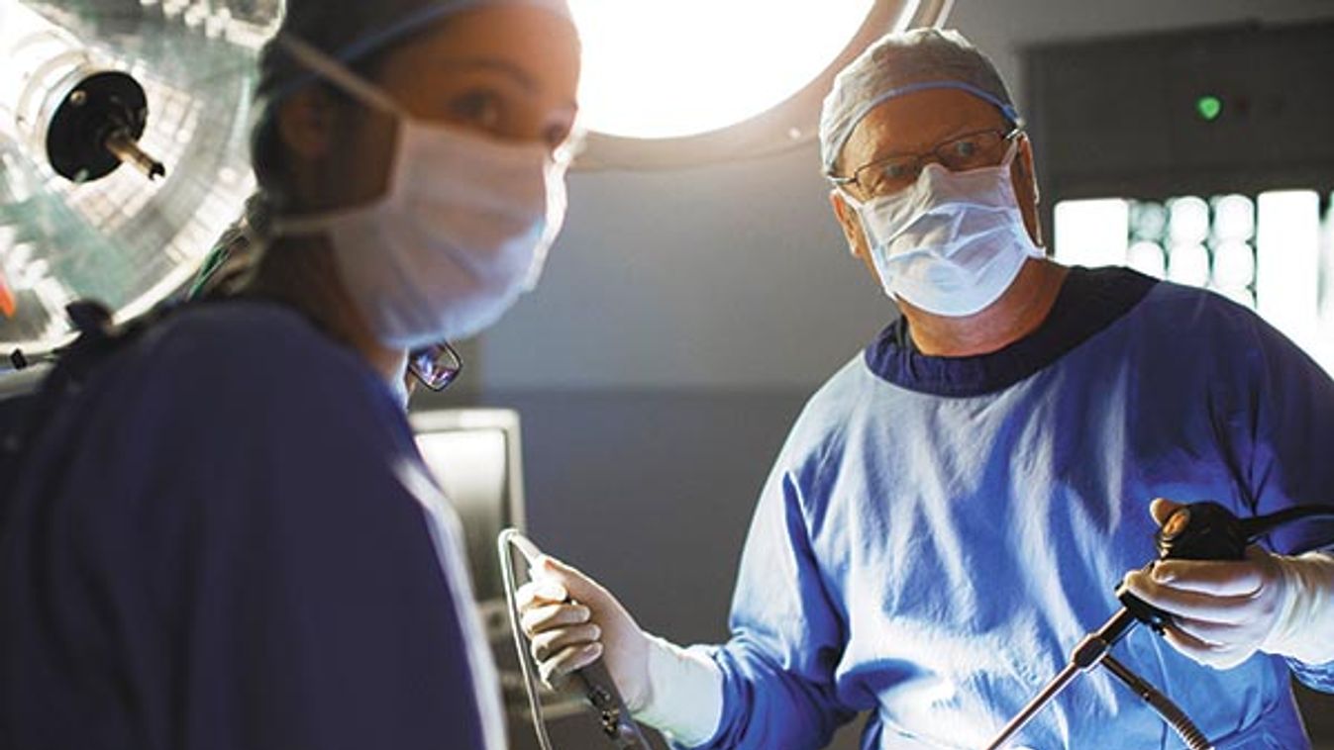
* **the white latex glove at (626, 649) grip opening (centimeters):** 8.2
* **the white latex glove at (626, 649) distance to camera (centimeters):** 175.5
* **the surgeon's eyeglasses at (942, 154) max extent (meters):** 0.155
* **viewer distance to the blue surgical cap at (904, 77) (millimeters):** 1771
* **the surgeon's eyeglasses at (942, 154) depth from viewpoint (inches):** 69.5
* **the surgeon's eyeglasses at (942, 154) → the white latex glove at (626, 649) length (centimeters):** 46.7
